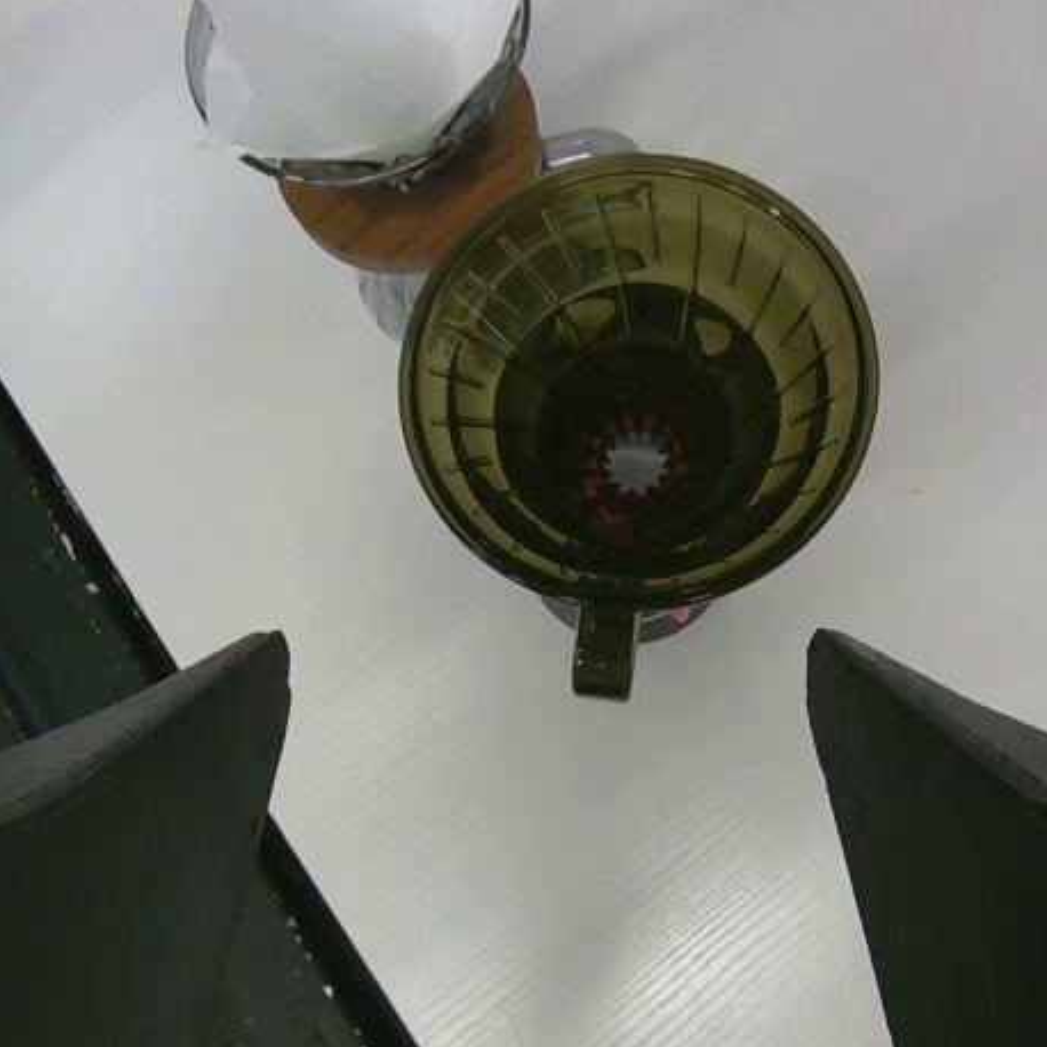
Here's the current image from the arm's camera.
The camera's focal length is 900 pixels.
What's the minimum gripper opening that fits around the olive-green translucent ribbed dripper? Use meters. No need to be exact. 0.10 m
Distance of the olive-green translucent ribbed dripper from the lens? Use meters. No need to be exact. 0.26 m
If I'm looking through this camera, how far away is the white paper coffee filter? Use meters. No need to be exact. 0.25 m
